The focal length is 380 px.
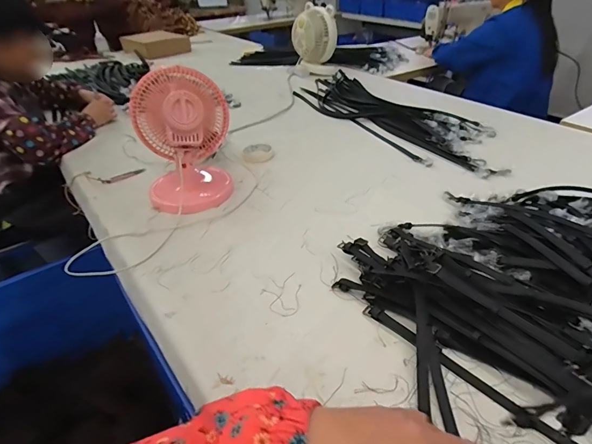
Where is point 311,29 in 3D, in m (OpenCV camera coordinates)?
(0.064, -0.787, 1.538)

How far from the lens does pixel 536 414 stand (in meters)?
0.33

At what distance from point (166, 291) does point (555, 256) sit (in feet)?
2.11

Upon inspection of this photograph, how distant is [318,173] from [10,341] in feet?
3.17

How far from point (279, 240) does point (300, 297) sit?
0.16 meters

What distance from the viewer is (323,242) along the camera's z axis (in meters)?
0.75

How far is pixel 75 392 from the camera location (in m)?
1.17

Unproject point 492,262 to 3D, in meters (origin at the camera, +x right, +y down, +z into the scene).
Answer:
(0.342, 0.070, 0.630)

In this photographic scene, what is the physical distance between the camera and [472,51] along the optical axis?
5.019ft

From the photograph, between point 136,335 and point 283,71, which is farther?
point 283,71

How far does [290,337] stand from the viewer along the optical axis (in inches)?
22.28

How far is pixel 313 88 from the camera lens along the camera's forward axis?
149.0cm

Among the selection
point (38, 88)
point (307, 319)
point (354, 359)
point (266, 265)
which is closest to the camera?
point (354, 359)

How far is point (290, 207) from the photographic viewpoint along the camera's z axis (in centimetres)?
84.9

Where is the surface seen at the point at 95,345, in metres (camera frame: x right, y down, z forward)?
(-0.622, 0.385, 1.224)

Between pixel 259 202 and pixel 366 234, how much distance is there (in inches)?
10.15

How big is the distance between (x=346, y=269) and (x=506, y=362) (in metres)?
0.29

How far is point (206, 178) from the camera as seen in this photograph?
0.87m

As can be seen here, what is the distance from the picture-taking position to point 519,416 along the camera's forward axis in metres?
0.34

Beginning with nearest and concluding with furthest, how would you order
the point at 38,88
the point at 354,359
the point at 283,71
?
the point at 354,359 < the point at 38,88 < the point at 283,71

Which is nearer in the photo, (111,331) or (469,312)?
(469,312)

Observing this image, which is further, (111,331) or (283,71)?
(283,71)

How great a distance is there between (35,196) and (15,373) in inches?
19.69
